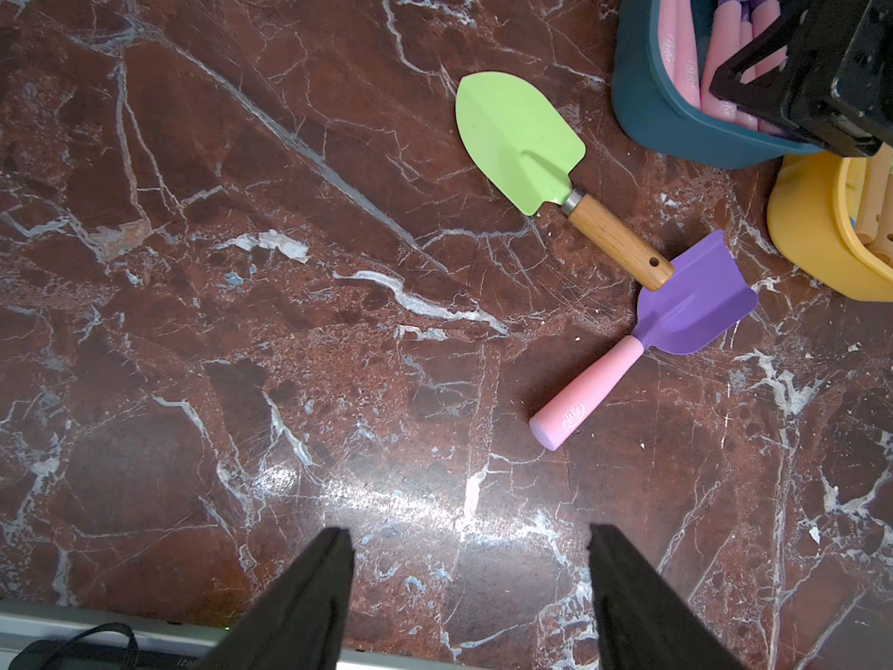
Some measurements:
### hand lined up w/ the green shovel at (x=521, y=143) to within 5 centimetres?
No.

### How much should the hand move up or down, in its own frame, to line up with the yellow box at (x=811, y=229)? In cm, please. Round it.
up by 3

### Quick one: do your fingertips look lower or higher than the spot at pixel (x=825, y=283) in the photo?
Lower.

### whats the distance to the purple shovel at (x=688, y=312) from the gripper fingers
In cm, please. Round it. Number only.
27

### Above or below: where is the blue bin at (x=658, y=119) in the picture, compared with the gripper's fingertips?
Above.

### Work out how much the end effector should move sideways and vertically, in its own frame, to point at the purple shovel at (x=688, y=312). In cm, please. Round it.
right by 17 / down by 3

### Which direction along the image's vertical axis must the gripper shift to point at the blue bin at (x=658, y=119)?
up

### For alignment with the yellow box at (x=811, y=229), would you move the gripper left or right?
right

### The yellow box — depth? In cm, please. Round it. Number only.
28

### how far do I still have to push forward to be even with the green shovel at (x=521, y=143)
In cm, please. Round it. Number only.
24

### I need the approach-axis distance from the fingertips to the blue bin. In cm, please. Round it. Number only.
22

